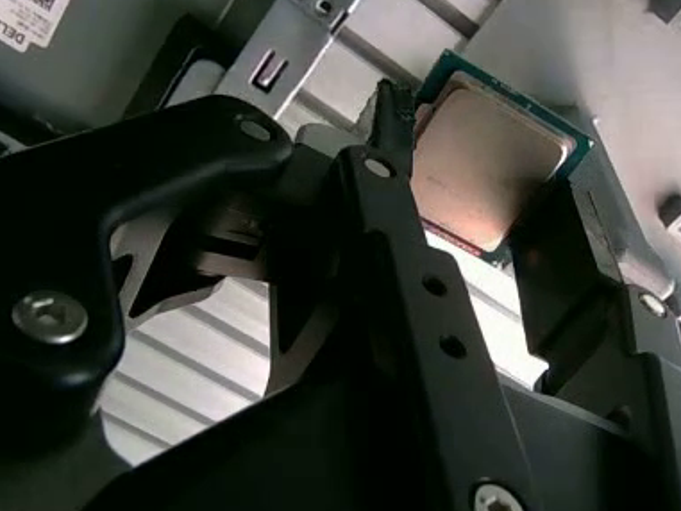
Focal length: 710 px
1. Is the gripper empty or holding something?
holding a computer chip
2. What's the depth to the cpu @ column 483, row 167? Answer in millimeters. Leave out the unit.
147
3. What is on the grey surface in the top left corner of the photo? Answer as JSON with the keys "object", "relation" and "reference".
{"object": "white label", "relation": "on", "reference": "grey surface"}
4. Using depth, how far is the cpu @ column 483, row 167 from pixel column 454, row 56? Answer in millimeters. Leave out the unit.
24
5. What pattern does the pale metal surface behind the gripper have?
parallel stripes or ridges
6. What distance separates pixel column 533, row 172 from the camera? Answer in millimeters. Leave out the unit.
145
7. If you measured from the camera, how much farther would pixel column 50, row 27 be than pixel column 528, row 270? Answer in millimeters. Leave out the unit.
50
